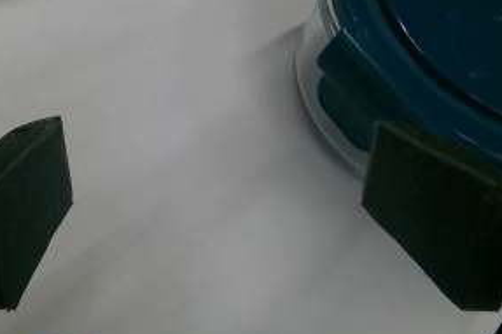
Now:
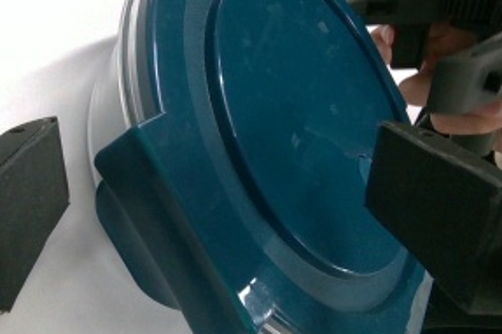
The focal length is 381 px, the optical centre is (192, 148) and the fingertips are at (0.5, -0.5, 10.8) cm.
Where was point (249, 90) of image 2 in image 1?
[410, 2]
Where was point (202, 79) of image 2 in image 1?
[375, 4]
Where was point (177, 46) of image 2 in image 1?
out of view
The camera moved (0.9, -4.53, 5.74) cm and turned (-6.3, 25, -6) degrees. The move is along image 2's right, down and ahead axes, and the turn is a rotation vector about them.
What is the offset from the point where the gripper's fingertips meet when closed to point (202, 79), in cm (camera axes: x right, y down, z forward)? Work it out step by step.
Match in image 1: (375, 4)
Lens distortion: small
Without the rotation = (375, 4) rotated by (6.3, -25, 6) degrees = (215, -17)
Parallax in y = -17 - 79 = -96 px
Pixels from centre = -17 - 148 = -165 px
Depth = (focal length * move down - pixels from centre * move ahead) / parallax = (381 * (-4.53) - (-165) * 5.74) / (-96) = (-1725.93 - (-947.1)) / (-96) = -778.83 / (-96) = 8.1 cm
Right of the camera = (x - centre x) * depth / focal length = (202 - 192) * 8.1 / 381 = 0.2 cm
Down from the camera = (y - centre y) * depth / focal length = (79 - 148) * 8.1 / 381 = -1.5 cm
From the fingertips = (right, down, depth) - fingertips = (0.2, -1.5, 8.1) - (0.5, -0.5, 10.8) = (-0.3, -1.0, -2.7) cm
Between the fingers? maybe
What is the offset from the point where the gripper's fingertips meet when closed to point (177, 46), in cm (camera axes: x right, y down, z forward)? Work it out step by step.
Match in image 1: out of view, so can't triangulate
Depth ≈ 8.2 cm
Right of the camera = (x - centre x) * depth / focal length = (177 - 192) * 8.2 / 381 = -0.3 cm
Down from the camera = (y - centre y) * depth / focal length = (46 - 148) * 8.2 / 381 = -2.2 cm
From the fingertips = (right, down, depth) - fingertips = (-0.3, -2.2, 8.2) - (0.5, -0.5, 10.8) = (-0.8, -1.7, -2.6) cm
Between the fingers? no
